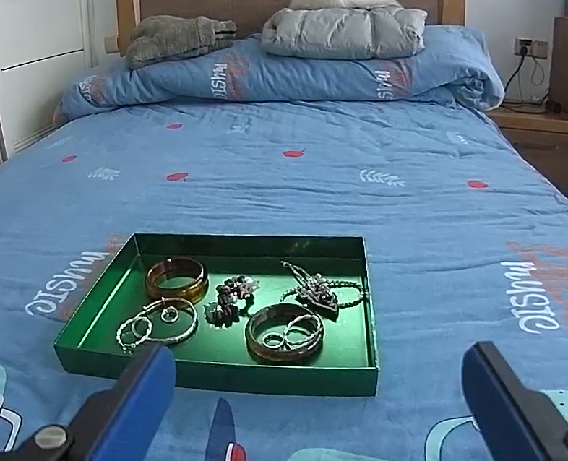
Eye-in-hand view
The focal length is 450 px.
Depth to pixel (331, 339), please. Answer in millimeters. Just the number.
420
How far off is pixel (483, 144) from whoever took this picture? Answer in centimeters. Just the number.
104.3
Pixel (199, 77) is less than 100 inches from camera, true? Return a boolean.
True
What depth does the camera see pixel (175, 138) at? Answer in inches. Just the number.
43.0
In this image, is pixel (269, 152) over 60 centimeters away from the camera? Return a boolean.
True
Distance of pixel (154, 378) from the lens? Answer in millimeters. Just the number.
106
